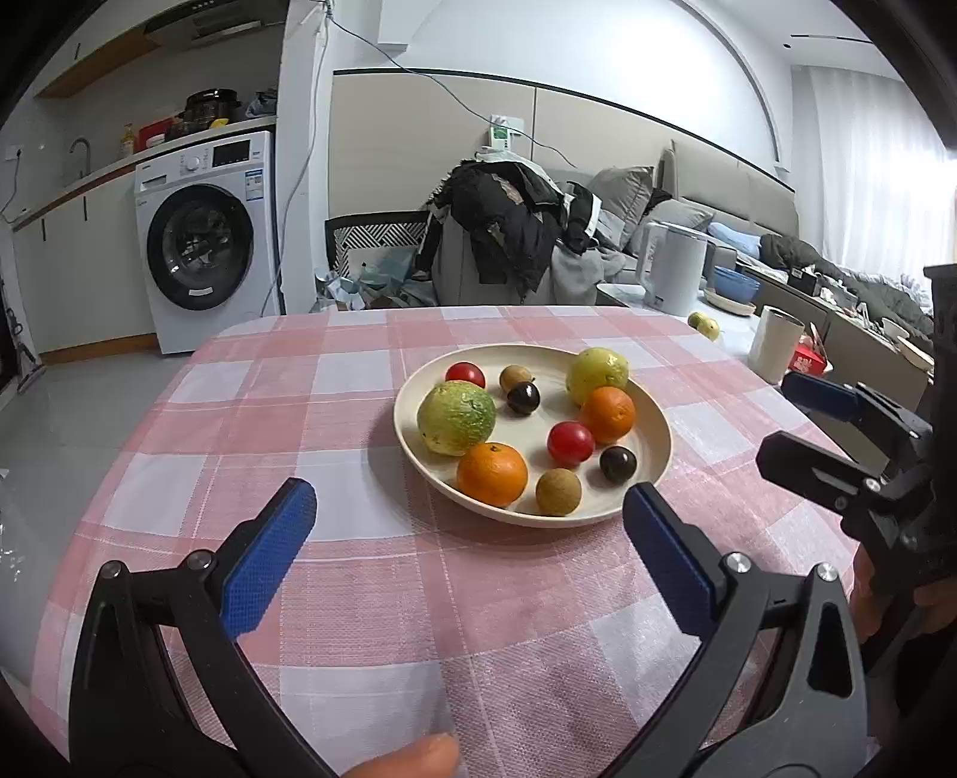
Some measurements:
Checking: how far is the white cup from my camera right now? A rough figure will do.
about 52 centimeters
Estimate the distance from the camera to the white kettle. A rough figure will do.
about 77 centimeters
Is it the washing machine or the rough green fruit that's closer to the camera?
the rough green fruit
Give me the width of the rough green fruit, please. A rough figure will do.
about 5 centimeters
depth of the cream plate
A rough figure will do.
about 27 centimeters
